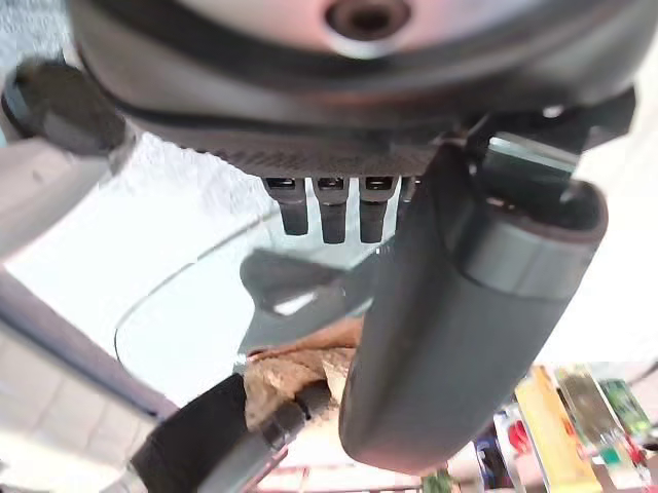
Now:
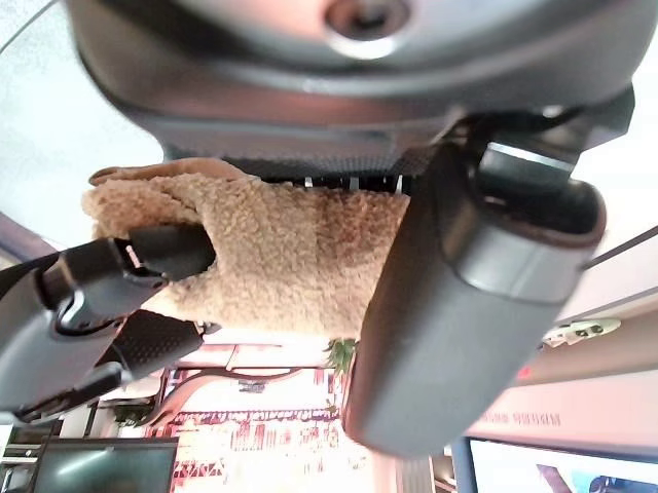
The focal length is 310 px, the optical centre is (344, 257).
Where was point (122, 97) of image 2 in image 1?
on the gripper
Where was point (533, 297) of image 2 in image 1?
on the gripper
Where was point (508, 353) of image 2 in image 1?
on the gripper
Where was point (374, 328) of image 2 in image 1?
on the gripper
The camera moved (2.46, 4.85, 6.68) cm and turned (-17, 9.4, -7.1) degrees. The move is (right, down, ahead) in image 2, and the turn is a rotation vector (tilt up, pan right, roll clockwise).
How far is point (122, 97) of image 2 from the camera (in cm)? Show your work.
Same point in image 1: it moves with the camera, so can't triangulate
Estimated depth ≈ 5.4 cm
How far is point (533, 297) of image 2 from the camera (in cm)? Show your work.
Same point in image 1: it moves with the camera, so can't triangulate
Estimated depth ≈ 6.4 cm
